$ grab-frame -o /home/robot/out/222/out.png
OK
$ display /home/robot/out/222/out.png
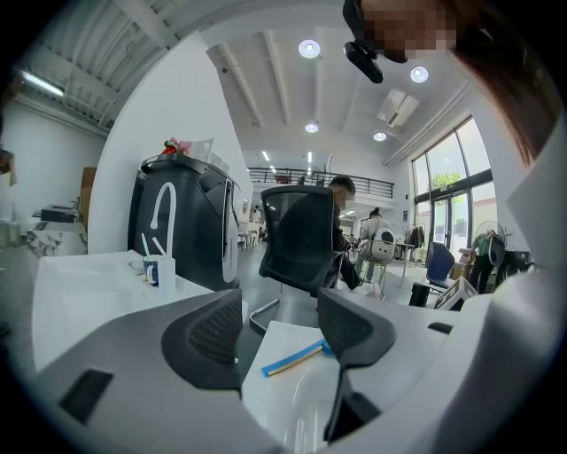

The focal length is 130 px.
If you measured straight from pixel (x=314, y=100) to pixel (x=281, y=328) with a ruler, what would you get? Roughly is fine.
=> approx. 7.3 metres
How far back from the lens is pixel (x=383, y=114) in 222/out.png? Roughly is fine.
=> approx. 3.6 metres
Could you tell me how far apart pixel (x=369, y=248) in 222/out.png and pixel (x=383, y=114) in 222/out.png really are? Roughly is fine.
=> approx. 5.6 metres
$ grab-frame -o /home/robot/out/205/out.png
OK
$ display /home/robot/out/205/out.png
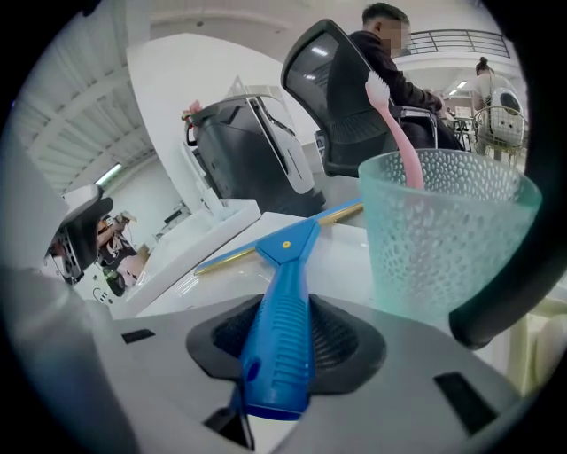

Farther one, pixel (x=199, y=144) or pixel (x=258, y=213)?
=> pixel (x=199, y=144)
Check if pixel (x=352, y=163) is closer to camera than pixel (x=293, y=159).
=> yes
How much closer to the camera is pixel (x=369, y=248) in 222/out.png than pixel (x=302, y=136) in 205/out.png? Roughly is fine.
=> 0.7 metres
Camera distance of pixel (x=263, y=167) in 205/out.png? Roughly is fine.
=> approx. 0.8 metres
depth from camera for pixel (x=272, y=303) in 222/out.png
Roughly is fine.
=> approx. 1.2 metres
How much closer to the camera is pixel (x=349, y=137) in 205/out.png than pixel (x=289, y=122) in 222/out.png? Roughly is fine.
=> 5.6 metres
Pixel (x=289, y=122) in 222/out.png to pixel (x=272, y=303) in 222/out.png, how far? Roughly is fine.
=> approx. 7.9 metres
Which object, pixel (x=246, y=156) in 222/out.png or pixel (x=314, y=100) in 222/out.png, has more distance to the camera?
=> pixel (x=246, y=156) in 222/out.png
